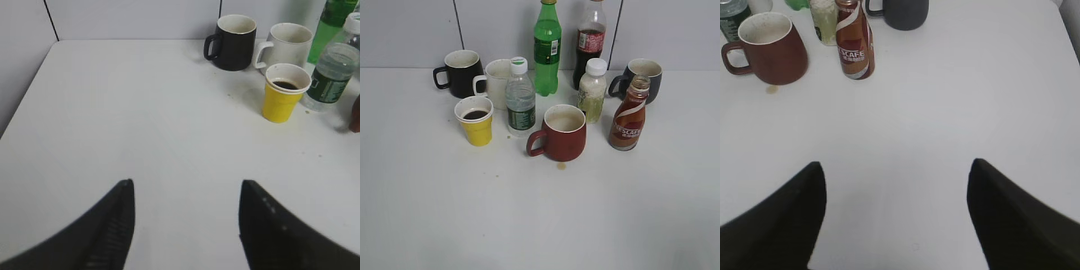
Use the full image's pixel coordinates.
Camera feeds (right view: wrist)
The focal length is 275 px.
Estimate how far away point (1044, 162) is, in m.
0.382
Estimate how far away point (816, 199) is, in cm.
10.5
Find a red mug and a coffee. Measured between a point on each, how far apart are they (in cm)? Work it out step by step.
Red mug: at (768, 48), depth ≈ 39.2 cm
Coffee: at (854, 42), depth ≈ 40.2 cm
Gap in the image plane ≈ 12.0 cm
Depth gap = 40.2 - 39.2 = 1.0 cm
Straight-line distance = √(gap in the image plane² + depth gap²) = √(12.0² + 1.0²) = 12.0 cm
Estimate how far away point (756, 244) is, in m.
0.065
